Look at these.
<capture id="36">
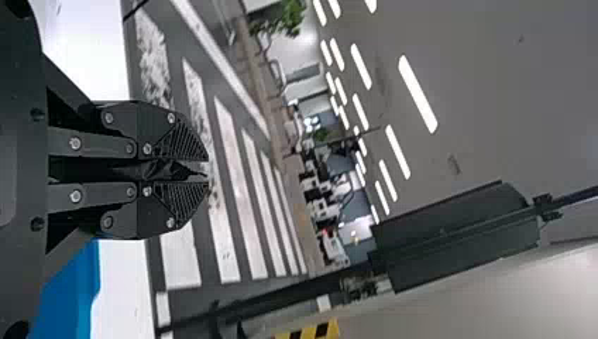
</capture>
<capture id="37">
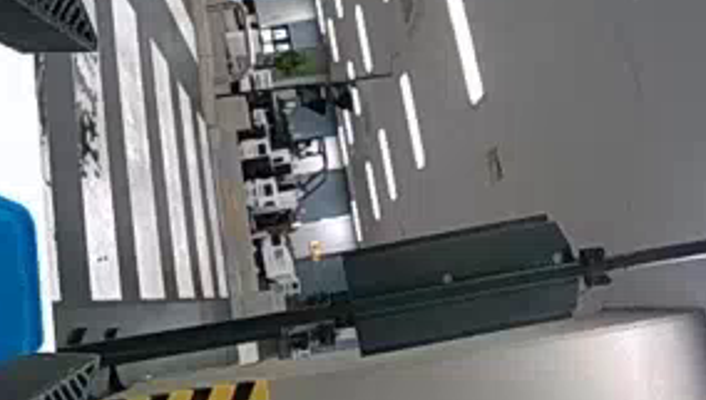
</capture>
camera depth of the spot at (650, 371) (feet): 7.9
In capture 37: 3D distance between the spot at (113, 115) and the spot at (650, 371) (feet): 10.1
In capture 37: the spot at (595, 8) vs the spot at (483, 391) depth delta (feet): 1.8
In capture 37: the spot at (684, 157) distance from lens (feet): 8.0
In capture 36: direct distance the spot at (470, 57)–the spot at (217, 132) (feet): 9.0
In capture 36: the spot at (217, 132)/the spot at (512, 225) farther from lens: spot at (217, 132)
